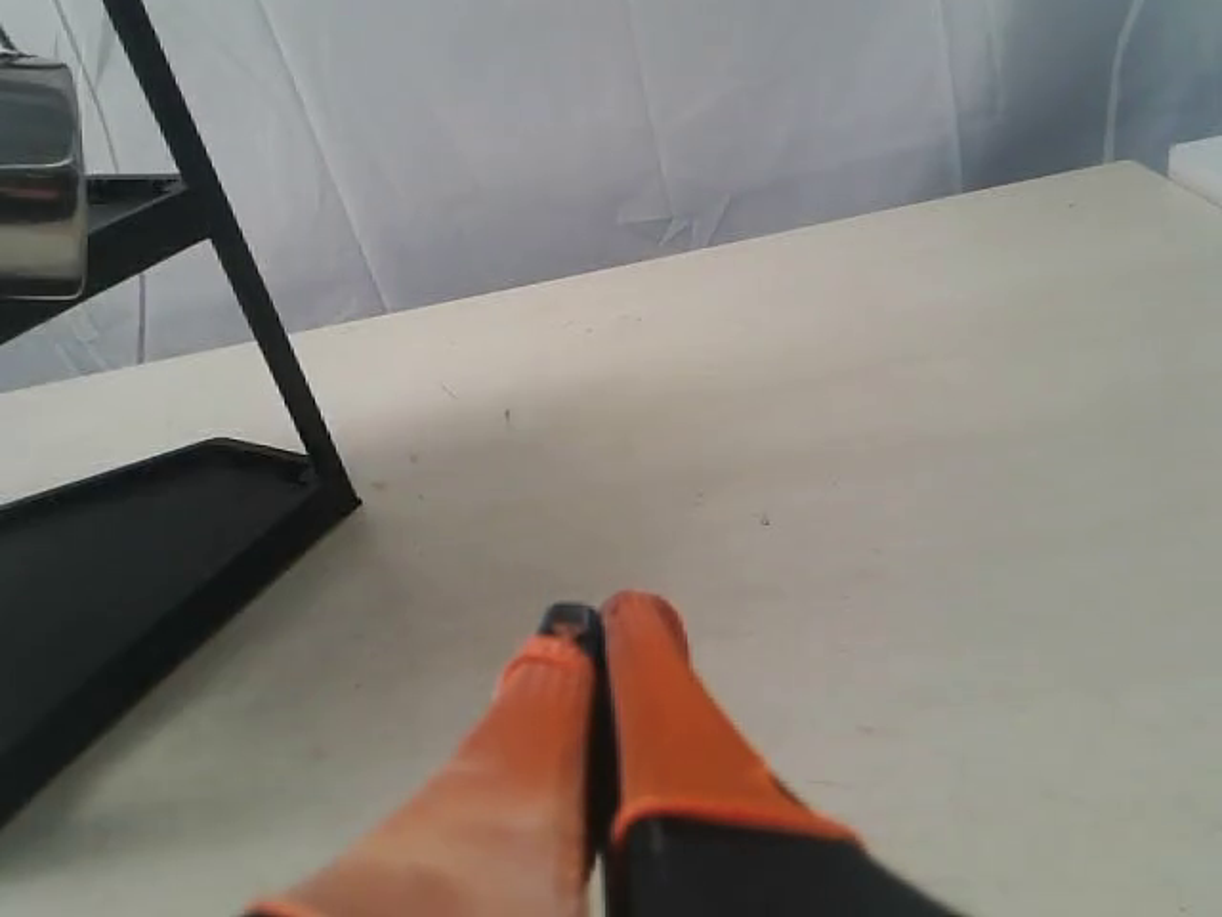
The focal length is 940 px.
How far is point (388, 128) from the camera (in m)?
0.691
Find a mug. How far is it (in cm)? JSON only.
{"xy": [39, 176], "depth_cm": 28.9}
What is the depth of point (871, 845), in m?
0.278
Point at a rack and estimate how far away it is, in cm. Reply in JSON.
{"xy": [134, 554], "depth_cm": 45.6}
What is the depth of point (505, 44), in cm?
66.0
